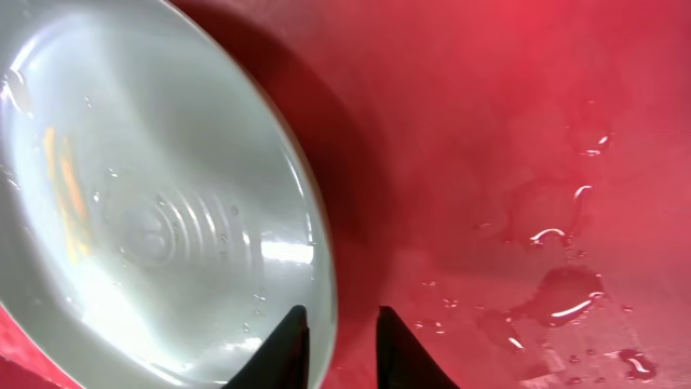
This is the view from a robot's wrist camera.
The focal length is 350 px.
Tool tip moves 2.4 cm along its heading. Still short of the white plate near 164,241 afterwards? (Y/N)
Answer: Y
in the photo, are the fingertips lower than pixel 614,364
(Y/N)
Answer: N.
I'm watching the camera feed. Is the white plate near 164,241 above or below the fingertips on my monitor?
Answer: In the camera image, the white plate near 164,241 is above the fingertips.
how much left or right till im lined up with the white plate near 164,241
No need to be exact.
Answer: It's 7 cm to the left.
